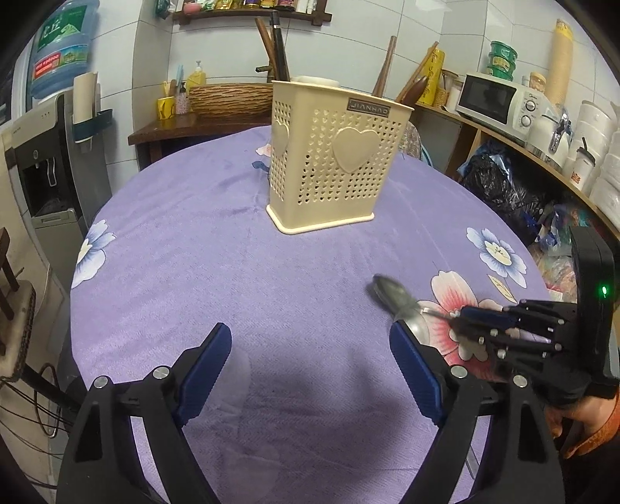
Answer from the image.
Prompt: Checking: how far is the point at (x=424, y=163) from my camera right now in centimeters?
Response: Approx. 57.2 centimetres

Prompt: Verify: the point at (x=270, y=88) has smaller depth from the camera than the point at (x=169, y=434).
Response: No

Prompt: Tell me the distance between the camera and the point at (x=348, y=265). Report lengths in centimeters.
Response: Approx. 23.2 centimetres

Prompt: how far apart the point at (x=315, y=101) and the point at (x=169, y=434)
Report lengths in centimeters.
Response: Approx. 21.5 centimetres

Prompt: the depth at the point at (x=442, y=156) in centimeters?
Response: Approx. 107.5 centimetres

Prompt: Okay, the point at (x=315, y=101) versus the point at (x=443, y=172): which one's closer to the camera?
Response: The point at (x=315, y=101)

